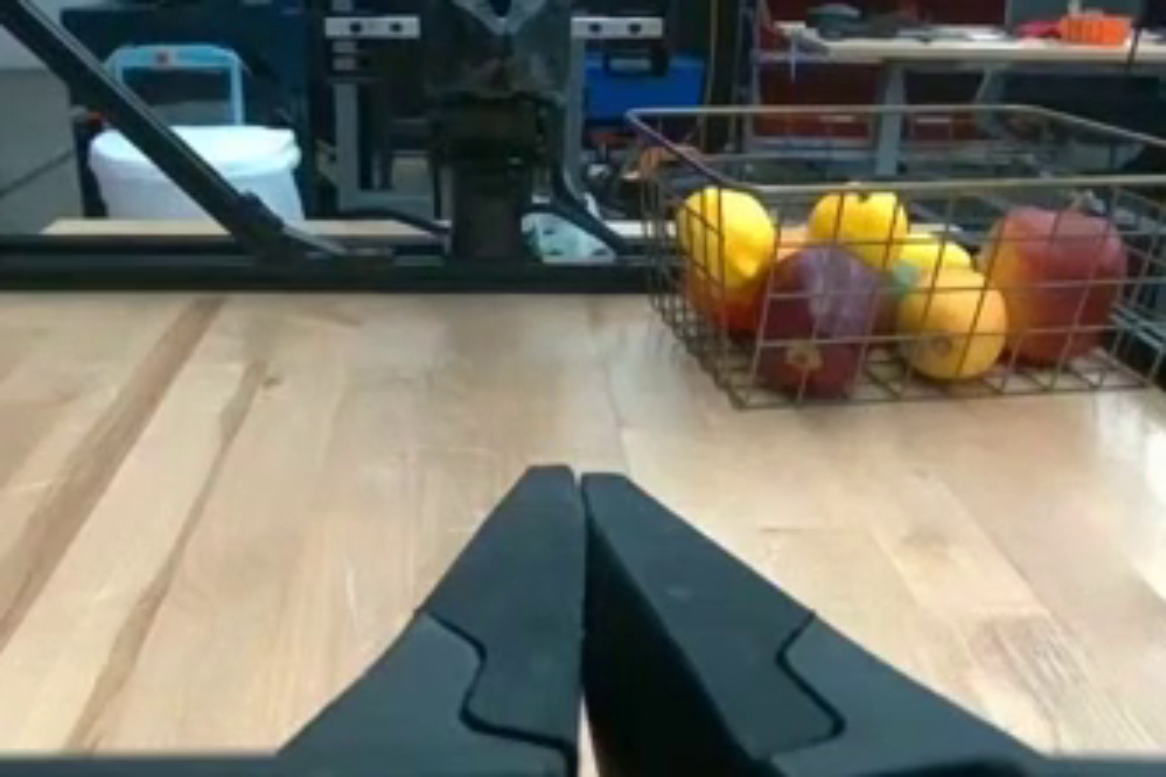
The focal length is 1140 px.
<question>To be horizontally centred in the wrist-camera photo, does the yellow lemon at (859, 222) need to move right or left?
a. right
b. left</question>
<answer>b. left</answer>
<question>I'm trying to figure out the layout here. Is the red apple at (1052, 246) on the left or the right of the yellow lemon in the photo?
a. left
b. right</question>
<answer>b. right</answer>
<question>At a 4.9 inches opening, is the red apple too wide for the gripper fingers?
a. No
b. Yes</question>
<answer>a. No</answer>
